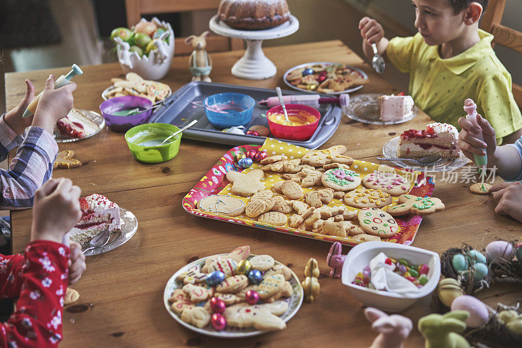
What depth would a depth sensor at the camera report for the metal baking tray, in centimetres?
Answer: 175
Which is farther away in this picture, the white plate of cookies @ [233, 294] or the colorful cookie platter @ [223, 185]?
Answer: colorful cookie platter
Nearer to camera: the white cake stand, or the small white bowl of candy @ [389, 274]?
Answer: small white bowl of candy
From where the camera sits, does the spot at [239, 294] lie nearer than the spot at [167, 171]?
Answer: Yes
